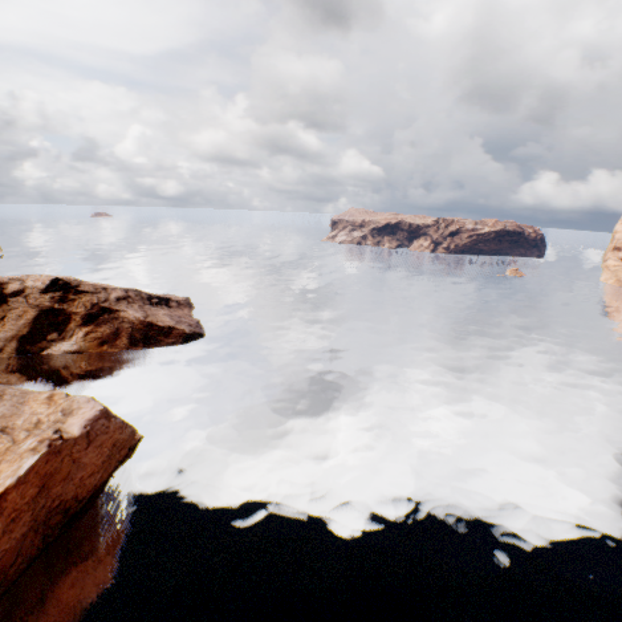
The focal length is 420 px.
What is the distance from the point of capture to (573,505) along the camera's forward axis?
34.5m

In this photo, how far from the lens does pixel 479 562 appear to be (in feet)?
96.5

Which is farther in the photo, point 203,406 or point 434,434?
point 203,406

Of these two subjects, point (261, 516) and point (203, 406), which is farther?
point (203, 406)

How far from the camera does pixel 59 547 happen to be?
3010 cm

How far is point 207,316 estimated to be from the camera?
79.3 metres

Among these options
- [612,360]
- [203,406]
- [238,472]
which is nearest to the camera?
[238,472]

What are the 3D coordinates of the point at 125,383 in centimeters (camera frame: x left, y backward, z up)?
(2181, -5251, -830)

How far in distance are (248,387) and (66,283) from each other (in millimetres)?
32134

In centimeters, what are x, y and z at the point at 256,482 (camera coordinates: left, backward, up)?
(433, -3652, -1369)

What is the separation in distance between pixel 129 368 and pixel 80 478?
2783 centimetres

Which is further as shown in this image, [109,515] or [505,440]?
[505,440]

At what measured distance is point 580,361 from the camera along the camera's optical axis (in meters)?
64.1

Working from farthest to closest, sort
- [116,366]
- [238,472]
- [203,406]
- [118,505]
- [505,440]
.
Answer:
[116,366]
[203,406]
[505,440]
[238,472]
[118,505]

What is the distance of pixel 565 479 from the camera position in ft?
123

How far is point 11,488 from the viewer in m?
25.5

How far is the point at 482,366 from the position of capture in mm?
60922

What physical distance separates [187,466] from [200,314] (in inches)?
1759

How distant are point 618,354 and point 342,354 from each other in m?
45.2

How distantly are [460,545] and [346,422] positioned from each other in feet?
55.5

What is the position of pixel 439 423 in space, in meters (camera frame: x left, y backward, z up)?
(-13.70, -45.82, -11.70)

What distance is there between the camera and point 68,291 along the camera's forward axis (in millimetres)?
62315

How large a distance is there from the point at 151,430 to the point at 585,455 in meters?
41.7
